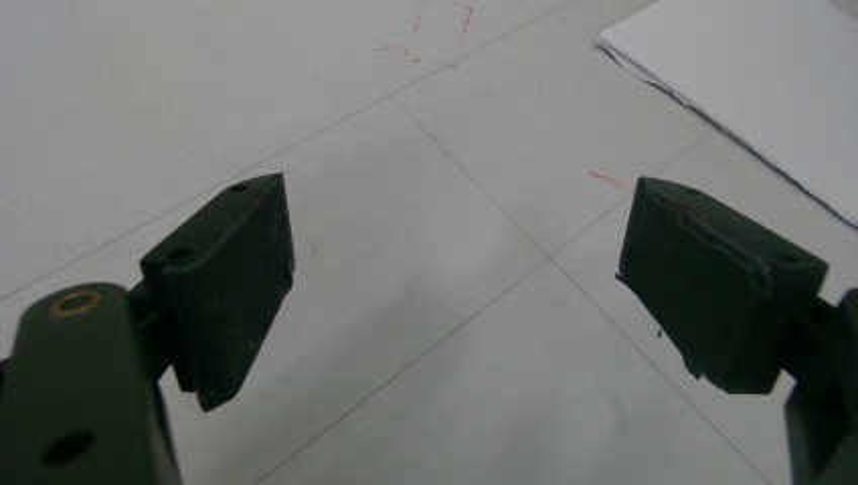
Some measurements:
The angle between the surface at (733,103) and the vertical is 89 degrees.
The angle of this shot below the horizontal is 63 degrees.
